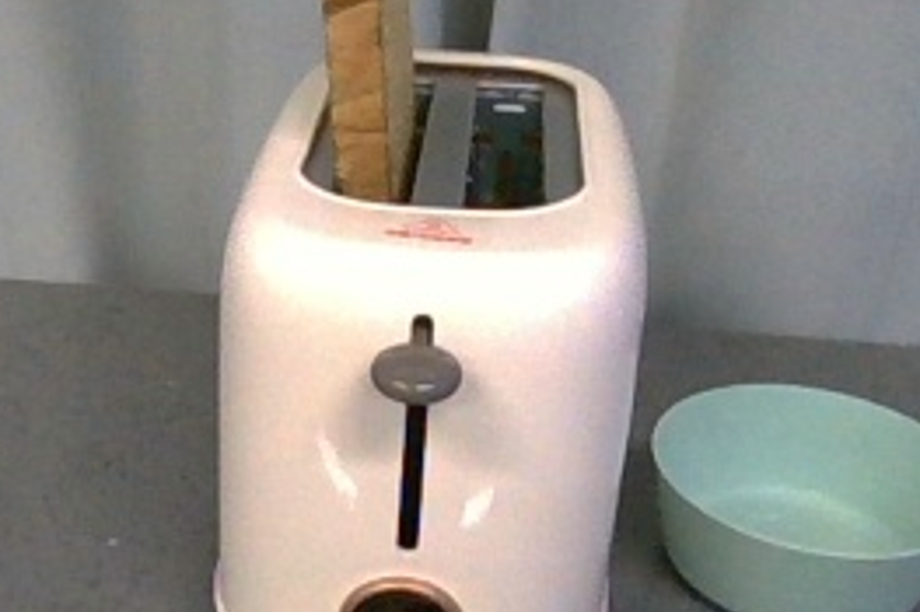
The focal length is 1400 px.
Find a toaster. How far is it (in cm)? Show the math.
Location: (432, 347)
Endpoints: (223, 370), (636, 380)
Span in pixels = sqrt((636 - 223)^2 + (380 - 370)^2) = 413 px
True span: about 12.0 cm
Depth = focal length * true span / span in pixels = 1400 * 12.0 / 413 = 40.7 cm
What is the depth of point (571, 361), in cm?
38.6
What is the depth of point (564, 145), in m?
0.466
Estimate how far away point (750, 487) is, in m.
0.570
